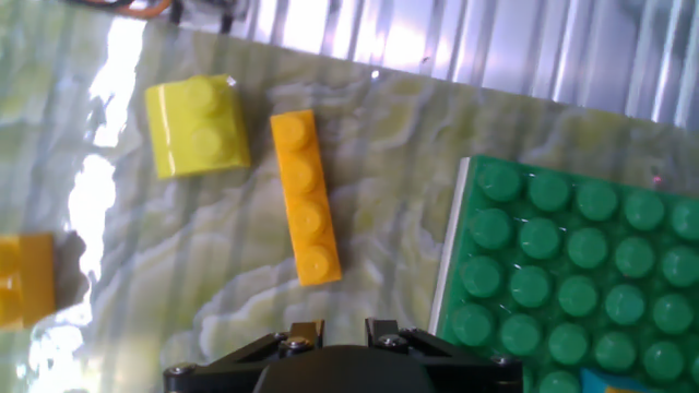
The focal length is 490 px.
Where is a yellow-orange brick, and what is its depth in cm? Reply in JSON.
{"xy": [319, 269], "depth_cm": 34.5}
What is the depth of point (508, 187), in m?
0.32
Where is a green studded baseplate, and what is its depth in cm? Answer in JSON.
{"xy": [571, 289], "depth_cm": 32.0}
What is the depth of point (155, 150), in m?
0.35
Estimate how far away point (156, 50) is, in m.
0.38
